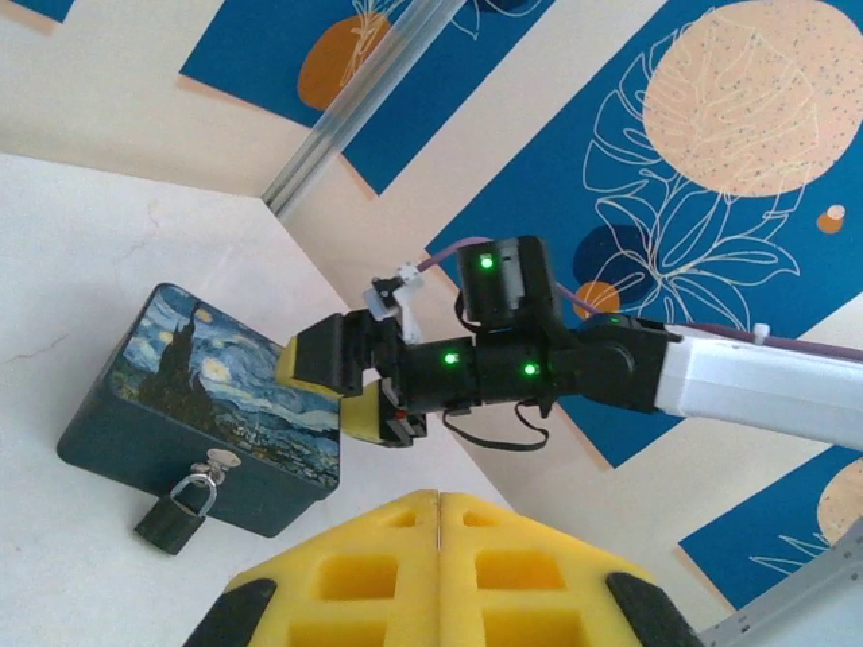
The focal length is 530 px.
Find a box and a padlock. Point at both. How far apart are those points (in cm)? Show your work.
Box: at (186, 394), depth ≈ 34.8 cm
Padlock: at (171, 522), depth ≈ 34.1 cm
Offset in the image plane ≈ 8.3 cm
Depth offset = 34.8 - 34.1 = 0.7 cm
Total distance = √(offset in the image plane² + depth offset²) = √(8.3² + 0.7²) = 8.3 cm
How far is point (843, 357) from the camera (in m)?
0.348
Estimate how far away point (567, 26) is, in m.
0.705
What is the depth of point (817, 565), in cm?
37.8
